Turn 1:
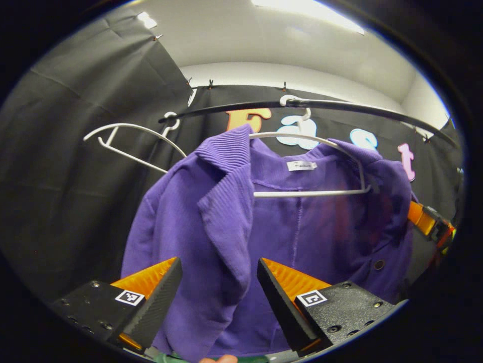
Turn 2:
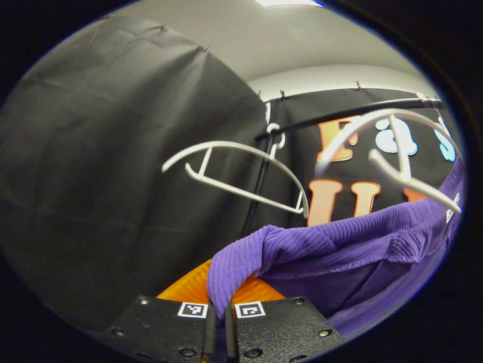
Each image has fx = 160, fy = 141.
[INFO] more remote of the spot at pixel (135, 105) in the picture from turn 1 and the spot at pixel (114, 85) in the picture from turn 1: the spot at pixel (135, 105) in the picture from turn 1
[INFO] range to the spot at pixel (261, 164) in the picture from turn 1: 23.4 centimetres
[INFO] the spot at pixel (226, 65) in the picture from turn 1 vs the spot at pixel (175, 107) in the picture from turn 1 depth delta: 58.9 centimetres
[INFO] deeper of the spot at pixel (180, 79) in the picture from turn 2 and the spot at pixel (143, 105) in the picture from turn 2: the spot at pixel (180, 79) in the picture from turn 2
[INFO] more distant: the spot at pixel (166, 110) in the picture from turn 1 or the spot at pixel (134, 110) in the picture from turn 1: the spot at pixel (166, 110) in the picture from turn 1
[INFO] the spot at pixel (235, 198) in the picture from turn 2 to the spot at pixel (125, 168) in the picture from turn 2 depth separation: 32.1 centimetres
